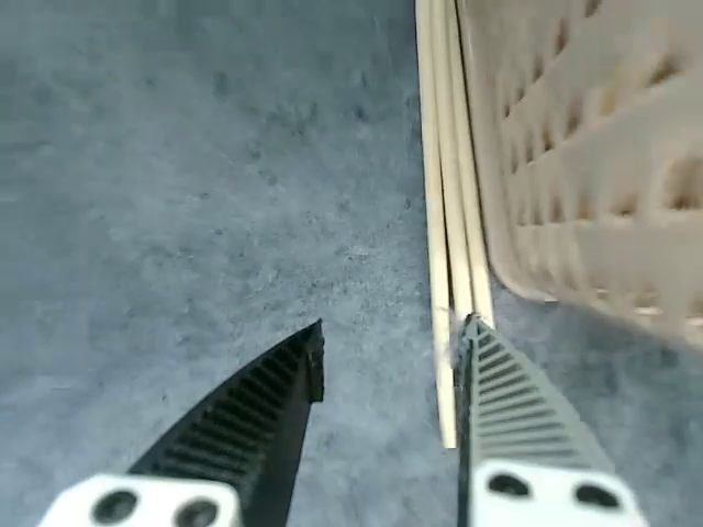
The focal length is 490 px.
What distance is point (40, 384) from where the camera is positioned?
18.4cm

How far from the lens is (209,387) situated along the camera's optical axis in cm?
17.8

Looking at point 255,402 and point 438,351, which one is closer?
point 255,402

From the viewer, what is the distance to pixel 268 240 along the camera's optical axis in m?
0.17

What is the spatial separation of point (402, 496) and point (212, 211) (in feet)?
0.39

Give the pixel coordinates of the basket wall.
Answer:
(593, 165)

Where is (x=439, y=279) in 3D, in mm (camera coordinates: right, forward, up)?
(29, 166, -6)

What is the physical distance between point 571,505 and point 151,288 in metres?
0.15

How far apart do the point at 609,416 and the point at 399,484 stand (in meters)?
0.07

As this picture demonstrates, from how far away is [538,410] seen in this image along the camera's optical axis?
91 millimetres

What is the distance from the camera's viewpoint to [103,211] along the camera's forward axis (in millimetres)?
181

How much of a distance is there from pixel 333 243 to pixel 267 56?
0.229 ft

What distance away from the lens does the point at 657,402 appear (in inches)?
6.46

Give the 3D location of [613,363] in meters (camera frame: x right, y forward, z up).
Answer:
(0.087, 0.165, -0.034)

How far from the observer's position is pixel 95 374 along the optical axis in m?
0.18

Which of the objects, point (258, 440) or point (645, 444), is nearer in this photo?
point (258, 440)

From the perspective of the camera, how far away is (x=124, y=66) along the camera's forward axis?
0.18m

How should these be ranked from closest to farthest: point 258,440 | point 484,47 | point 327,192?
1. point 258,440
2. point 484,47
3. point 327,192
